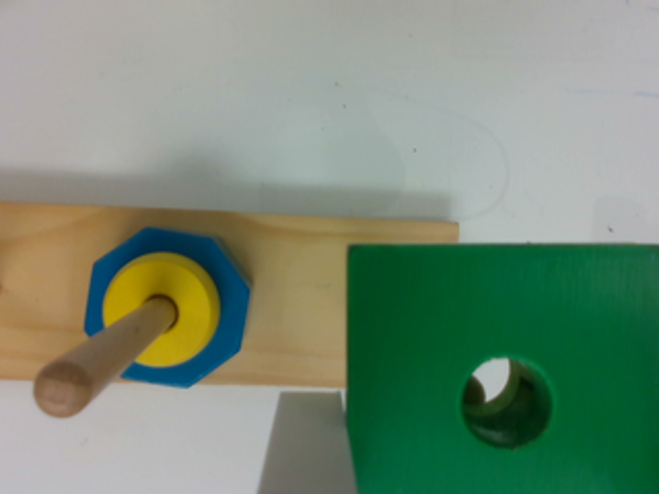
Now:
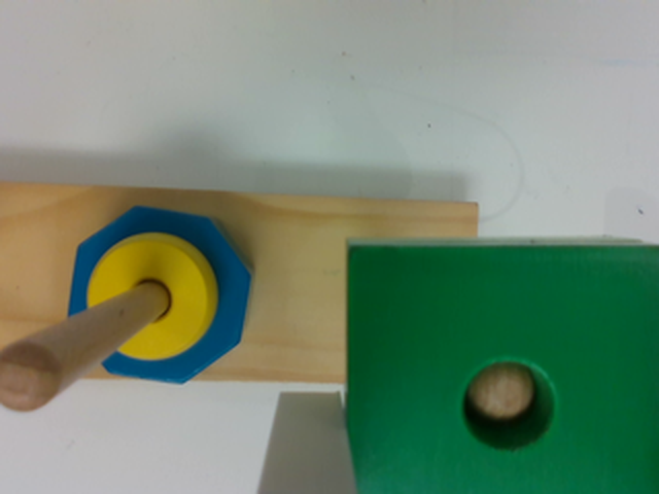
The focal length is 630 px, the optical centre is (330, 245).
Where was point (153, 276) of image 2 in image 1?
[162, 292]
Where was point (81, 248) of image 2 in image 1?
[96, 265]
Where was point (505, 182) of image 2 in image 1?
[484, 202]
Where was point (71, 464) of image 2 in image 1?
[84, 460]
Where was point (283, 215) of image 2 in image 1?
[279, 233]
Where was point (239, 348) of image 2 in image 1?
[240, 355]
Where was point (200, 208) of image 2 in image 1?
[204, 227]
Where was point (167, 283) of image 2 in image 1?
[174, 297]
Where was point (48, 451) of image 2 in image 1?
[63, 449]
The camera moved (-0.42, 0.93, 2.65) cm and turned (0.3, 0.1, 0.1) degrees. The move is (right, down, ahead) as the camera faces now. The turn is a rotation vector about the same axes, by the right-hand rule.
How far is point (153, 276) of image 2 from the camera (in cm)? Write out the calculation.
Match in image 1: (162, 292)
Lens distortion: small
Corrected for the turn = (162, 292) rotated by (-0.3, -0.1, -0.1) degrees = (161, 296)
Parallax in y = 296 - 276 = 20 px
Pixels from centre = 296 - 245 = 51 px
Depth = (focal length * move down - pixels from centre * move ahead) / parallax = (630 * 0.93 - 51 * 2.65) / 20 = (585.9 - 135.15) / 20 = 450.75 / 20 = 22.5 cm
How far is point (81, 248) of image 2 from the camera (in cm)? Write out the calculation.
Match in image 1: (96, 265)
Lens distortion: small
Corrected for the turn = (96, 265) rotated by (-0.3, -0.1, -0.1) degrees = (95, 269)
Parallax in y = 269 - 248 = 21 px
Pixels from centre = 269 - 245 = 24 px
Depth = (focal length * move down - pixels from centre * move ahead) / parallax = (630 * 0.93 - 24 * 2.65) / 21 = (585.9 - 63.6) / 21 = 522.3 / 21 = 24.9 cm
